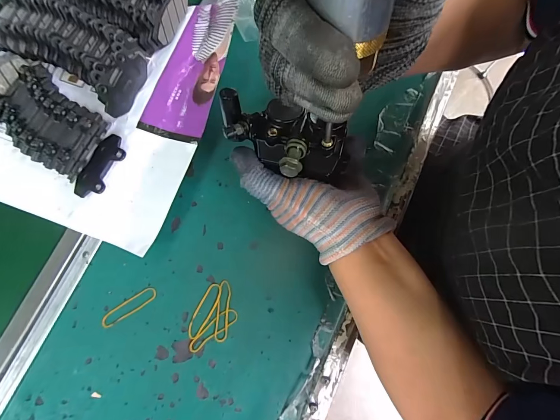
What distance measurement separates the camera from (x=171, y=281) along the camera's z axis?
322mm

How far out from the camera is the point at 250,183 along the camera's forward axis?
0.230 metres

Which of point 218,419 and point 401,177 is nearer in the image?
point 218,419

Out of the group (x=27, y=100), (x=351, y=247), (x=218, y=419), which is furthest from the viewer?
(x=27, y=100)

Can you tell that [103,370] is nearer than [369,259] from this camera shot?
No

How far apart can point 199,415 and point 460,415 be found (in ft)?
0.735

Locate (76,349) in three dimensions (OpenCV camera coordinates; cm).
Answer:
(-20.4, 13.9, 30.8)

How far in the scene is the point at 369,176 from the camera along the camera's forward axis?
1.137 ft

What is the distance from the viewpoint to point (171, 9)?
36.1cm

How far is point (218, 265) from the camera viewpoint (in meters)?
0.326

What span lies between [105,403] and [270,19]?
357 millimetres

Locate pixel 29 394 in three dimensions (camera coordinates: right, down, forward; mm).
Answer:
(-242, 178, 298)

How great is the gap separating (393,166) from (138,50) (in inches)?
12.72

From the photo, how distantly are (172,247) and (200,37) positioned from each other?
9.66 inches

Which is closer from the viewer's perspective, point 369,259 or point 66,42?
point 369,259

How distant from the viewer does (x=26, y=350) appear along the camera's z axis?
12.08 inches

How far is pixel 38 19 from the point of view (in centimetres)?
35.1

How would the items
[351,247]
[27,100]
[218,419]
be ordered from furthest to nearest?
[27,100] > [218,419] > [351,247]

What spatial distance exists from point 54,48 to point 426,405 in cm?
49.3

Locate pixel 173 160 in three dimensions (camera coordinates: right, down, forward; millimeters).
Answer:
(-115, -53, 332)

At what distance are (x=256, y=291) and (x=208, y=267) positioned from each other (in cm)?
5.6

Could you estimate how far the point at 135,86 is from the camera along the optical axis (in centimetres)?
35.4

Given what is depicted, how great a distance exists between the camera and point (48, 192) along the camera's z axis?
33.9cm
